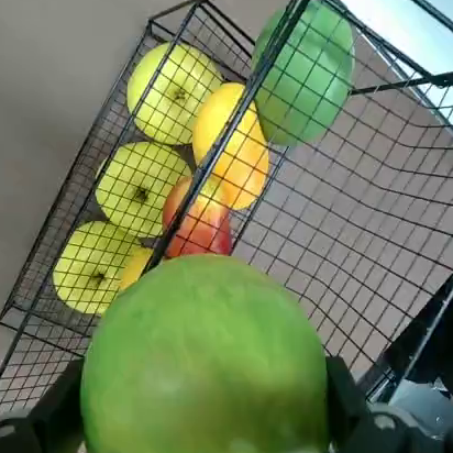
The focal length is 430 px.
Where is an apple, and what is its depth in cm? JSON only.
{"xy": [207, 365], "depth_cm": 10.9}
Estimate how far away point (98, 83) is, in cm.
52.8
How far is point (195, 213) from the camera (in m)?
0.36
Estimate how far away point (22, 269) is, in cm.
55.1
